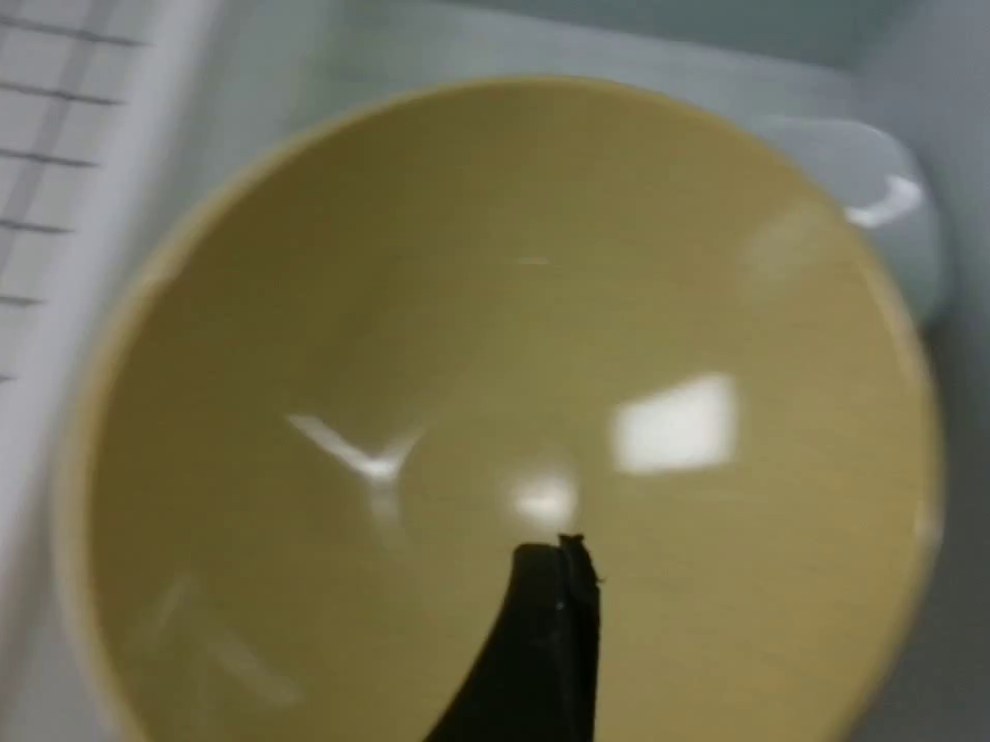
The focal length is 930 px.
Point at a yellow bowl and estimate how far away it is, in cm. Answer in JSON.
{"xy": [472, 413], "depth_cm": 33.8}
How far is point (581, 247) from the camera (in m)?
0.317
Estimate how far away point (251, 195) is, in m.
0.269
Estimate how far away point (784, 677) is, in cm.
24.5
